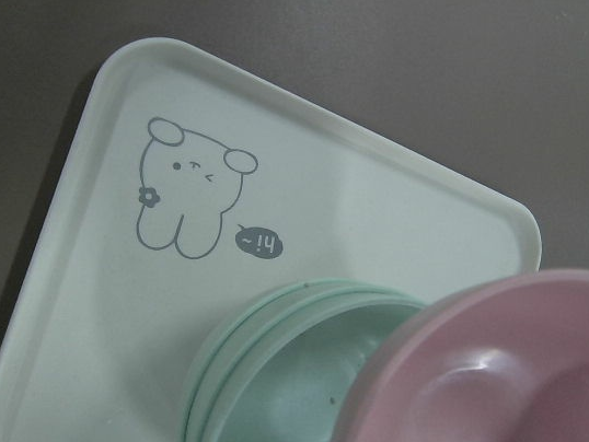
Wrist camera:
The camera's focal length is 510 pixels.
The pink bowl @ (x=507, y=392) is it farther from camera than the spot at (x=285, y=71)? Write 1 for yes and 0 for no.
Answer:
0
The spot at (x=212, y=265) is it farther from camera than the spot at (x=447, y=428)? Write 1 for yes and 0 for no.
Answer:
1
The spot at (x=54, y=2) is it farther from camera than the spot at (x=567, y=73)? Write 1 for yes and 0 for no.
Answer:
0
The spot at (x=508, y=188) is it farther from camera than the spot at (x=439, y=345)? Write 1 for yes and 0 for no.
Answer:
1
